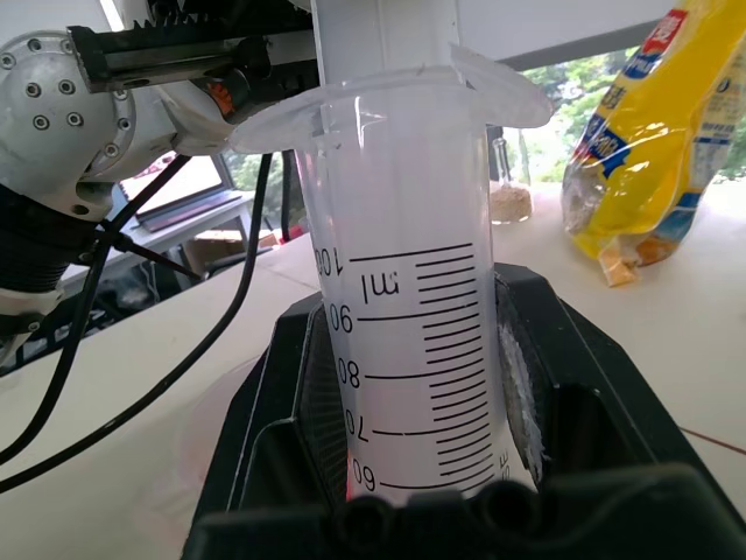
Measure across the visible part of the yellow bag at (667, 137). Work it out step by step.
Real span ~ 10.9 cm
Endpoints: (600, 101), (722, 166)
Span in pixels = sqrt((722 - 600)**2 + (166 - 101)**2) = 138 px
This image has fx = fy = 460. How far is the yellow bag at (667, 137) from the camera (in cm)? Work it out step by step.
Depth = focal length * real span / span in pixels = 460 * 10.9 / 138 = 36.3 cm
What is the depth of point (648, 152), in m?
0.323
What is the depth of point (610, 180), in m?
0.348
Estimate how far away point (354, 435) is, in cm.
8.7
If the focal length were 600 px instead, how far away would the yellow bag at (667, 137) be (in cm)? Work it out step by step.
Depth = focal length * real span / span in pixels = 600 * 10.9 / 138 = 47.4 cm
